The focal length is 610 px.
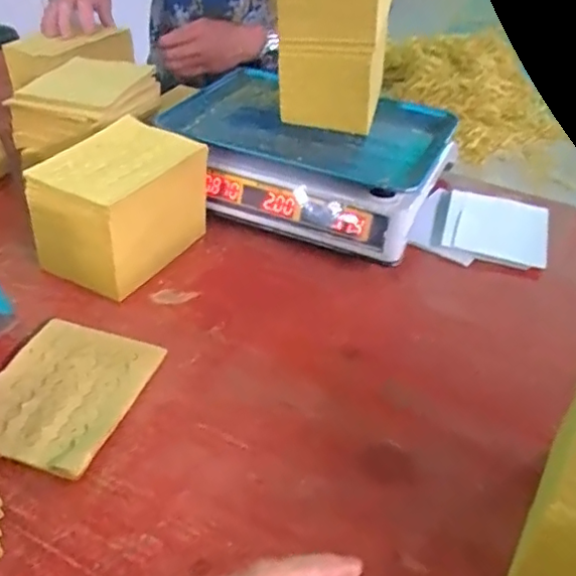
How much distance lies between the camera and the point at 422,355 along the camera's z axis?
0.61m

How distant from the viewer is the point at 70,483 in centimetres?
46.8

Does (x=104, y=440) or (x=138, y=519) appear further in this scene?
(x=104, y=440)

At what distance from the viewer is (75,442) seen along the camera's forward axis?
1.613ft

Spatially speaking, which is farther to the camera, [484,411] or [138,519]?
[484,411]

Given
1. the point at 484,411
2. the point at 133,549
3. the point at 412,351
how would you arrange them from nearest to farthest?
the point at 133,549, the point at 484,411, the point at 412,351

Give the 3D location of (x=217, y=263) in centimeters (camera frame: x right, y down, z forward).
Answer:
(-8.2, -2.9, 70.5)

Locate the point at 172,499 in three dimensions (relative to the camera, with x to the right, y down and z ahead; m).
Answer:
(-0.089, 0.163, 0.469)

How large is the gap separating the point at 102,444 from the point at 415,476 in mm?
253

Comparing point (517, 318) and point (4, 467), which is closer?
point (4, 467)

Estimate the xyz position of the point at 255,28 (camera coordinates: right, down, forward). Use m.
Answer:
(-0.059, -0.471, 1.108)

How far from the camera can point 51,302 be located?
24.74 inches

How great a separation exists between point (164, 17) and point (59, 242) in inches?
28.81

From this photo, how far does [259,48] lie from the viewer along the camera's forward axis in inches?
43.41

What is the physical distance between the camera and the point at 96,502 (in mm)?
458

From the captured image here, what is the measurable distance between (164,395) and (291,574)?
0.30 meters

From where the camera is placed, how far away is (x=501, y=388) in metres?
0.59

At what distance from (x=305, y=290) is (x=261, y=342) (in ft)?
0.32

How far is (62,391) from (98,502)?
118 millimetres

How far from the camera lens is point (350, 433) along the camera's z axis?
51.5cm

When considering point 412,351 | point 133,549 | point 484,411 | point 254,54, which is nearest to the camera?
point 133,549

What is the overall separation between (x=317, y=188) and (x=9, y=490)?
431 mm

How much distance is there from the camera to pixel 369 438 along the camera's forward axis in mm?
512
